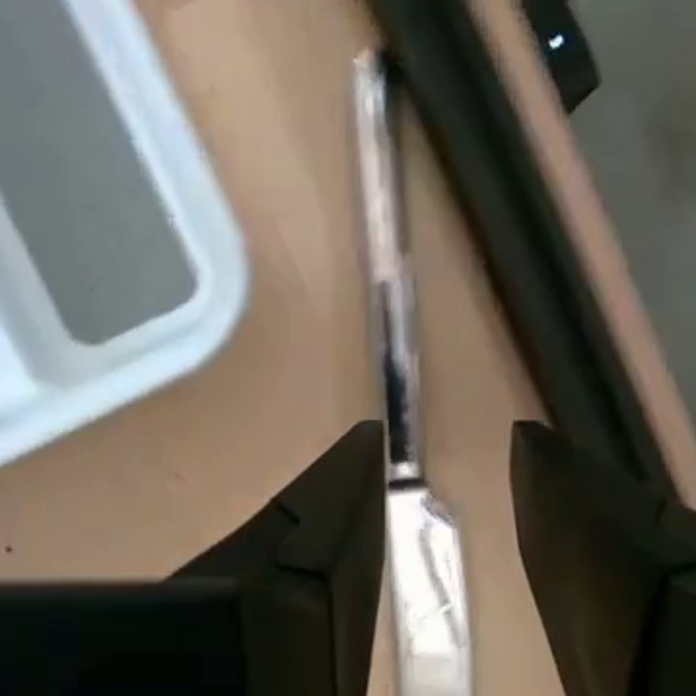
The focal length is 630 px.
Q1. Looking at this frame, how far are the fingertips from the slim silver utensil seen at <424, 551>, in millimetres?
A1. 73 mm.

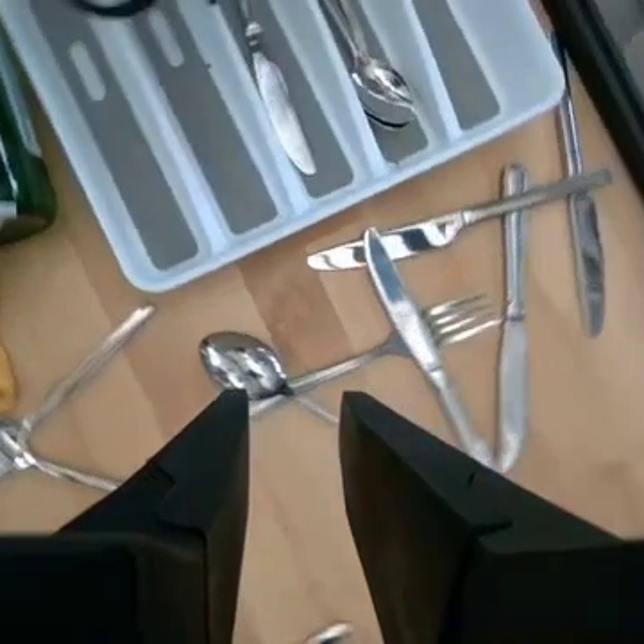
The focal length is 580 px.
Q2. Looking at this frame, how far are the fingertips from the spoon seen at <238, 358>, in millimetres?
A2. 284 mm.

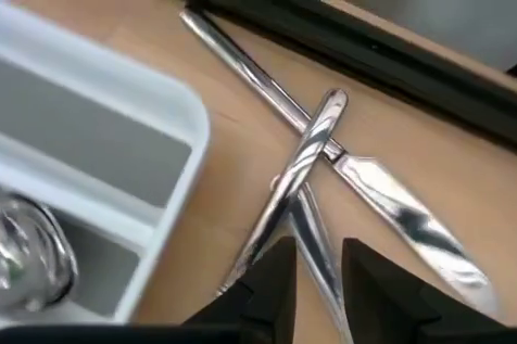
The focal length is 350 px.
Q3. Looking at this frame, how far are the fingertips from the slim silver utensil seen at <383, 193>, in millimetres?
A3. 84 mm.

